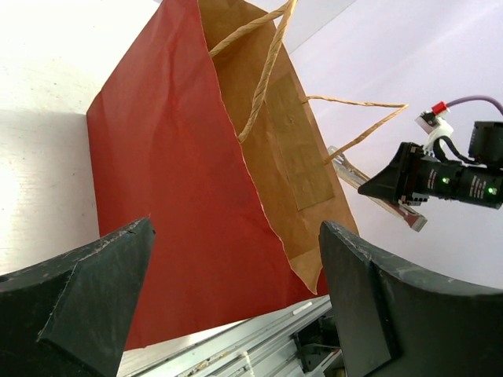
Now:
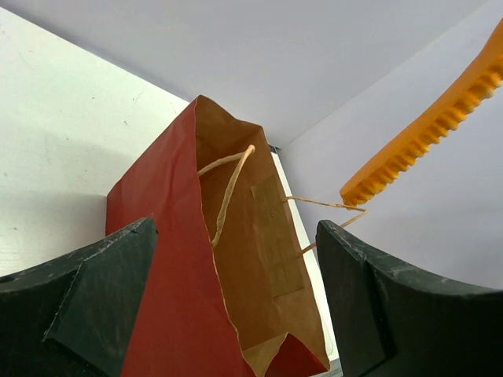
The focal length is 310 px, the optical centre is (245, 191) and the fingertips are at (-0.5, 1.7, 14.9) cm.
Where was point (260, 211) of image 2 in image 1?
[274, 117]
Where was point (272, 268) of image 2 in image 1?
[294, 179]
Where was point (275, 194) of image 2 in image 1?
[292, 95]
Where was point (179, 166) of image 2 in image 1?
[180, 51]
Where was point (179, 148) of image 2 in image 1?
[177, 29]
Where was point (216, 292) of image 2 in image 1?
[249, 197]
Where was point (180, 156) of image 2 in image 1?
[180, 39]
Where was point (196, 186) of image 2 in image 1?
[210, 69]
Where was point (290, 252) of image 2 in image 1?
[315, 159]
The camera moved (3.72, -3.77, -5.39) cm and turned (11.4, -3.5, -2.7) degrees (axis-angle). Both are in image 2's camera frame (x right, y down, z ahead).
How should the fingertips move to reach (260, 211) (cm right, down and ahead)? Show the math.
Match in image 1: (274, 117)
Lens distortion: small
Without the rotation = (274, 117) rotated by (-11.4, 3.5, 2.7) degrees = (294, 182)
Parallax in x = 294 - 260 = 34 px
Pixels from centre = 294 - 245 = 49 px
Depth = (focal length * move right - pixels from centre * move ahead) / parallax = (310 * 3.72 - 49 * (-5.39)) / 34 = (1153.2 - (-264.11)) / 34 = 1417.31 / 34 = 41.7 cm
Right of the camera = (x - centre x) * depth / focal length = (260 - 245) * 41.7 / 310 = 2.0 cm
Down from the camera = (y - centre y) * depth / focal length = (211 - 191) * 41.7 / 310 = 2.7 cm
Offset = (right, down, depth) - fingertips = (2.0, 2.7, 41.7) - (-0.5, 1.7, 14.9) = (2.5, 1.0, 26.8) cm
Between the fingers? no
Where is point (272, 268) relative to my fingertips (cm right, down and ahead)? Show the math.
Match in image 1: (294, 179)
Lens distortion: small
Without the rotation = (294, 179) rotated by (-11.4, 3.5, 2.7) degrees = (313, 244)
Parallax in x = 313 - 272 = 41 px
Pixels from centre = 313 - 245 = 68 px
Depth = (focal length * move right - pixels from centre * move ahead) / parallax = (310 * 3.72 - 68 * (-5.39)) / 41 = (1153.2 - (-366.52)) / 41 = 1519.72 / 41 = 37.1 cm
Right of the camera = (x - centre x) * depth / focal length = (272 - 245) * 37.1 / 310 = 3.2 cm
Down from the camera = (y - centre y) * depth / focal length = (268 - 191) * 37.1 / 310 = 9.2 cm
Offset = (right, down, depth) - fingertips = (3.2, 9.2, 37.1) - (-0.5, 1.7, 14.9) = (3.7, 7.5, 22.2) cm
Between the fingers? no
